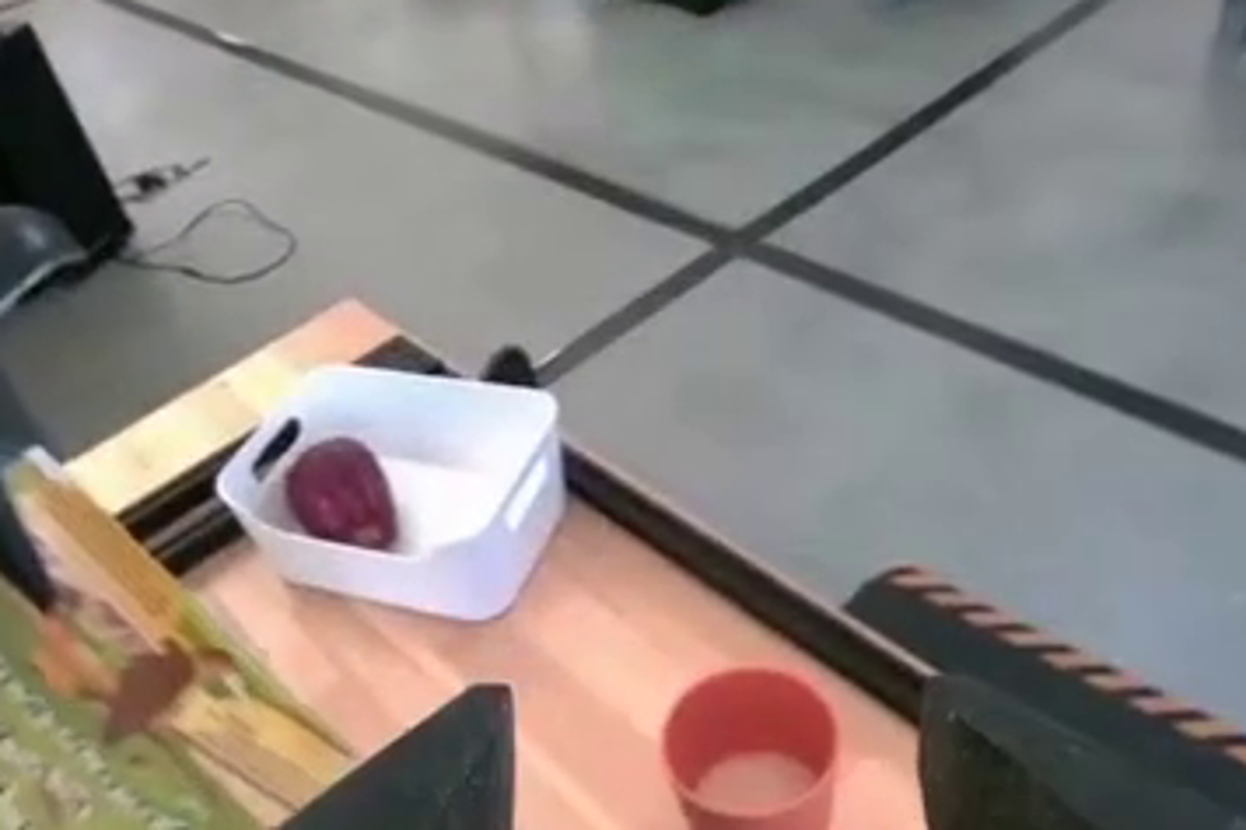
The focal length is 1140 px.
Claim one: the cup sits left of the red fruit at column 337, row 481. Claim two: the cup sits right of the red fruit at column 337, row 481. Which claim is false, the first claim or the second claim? the first claim
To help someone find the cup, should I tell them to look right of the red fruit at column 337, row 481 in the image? yes
